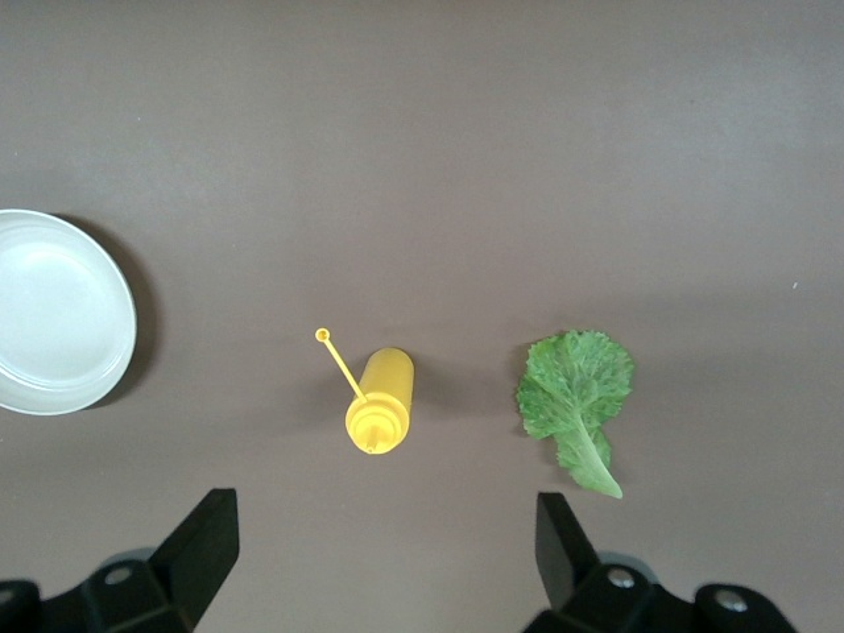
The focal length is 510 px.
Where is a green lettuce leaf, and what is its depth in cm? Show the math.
Location: (576, 391)
Opposite edges: (566, 469), (579, 331)
Apparent size = √((579 − 566)² + (469 − 331)²) = 139 px
True size ≈ 13.9 cm
Distance from the camera = focal length × true size / apparent size = 510 × 13.9 / 139 = 51.0 cm
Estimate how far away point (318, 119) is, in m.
0.47
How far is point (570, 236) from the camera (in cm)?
49.0
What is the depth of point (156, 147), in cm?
47.7
